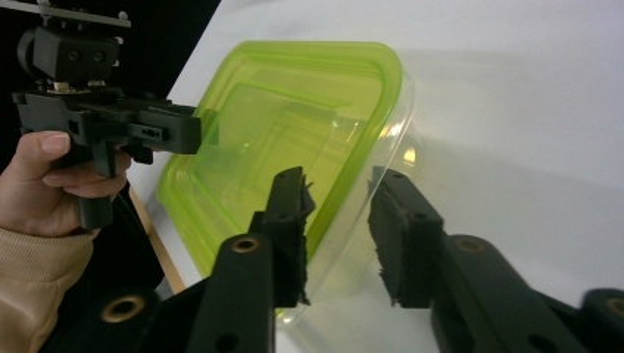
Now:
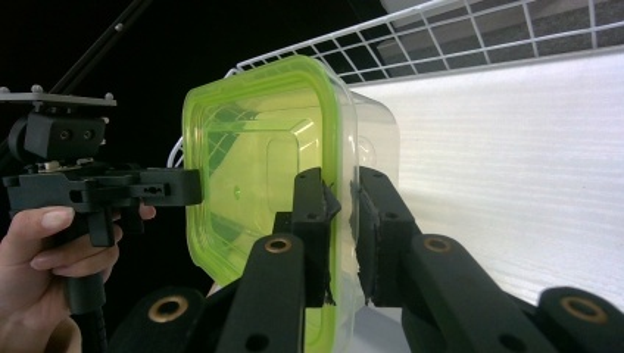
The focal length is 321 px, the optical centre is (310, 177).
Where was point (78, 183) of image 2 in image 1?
moved
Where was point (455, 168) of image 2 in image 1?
out of view
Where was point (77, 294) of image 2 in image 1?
moved
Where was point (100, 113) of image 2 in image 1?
moved
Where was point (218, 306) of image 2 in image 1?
on the gripper
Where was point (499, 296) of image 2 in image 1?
on the gripper
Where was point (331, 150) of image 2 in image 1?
moved
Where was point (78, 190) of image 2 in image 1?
moved
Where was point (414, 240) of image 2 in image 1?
on the gripper
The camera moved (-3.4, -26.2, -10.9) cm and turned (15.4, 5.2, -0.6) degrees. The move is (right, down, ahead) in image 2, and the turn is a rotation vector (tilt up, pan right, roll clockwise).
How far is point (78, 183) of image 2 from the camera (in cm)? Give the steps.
In image 1: it moved, so can't triangulate
Depth by eye ≈ 20.1 cm
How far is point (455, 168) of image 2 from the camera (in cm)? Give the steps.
In image 1: out of view, so can't triangulate
Depth by eye ≈ 36.4 cm
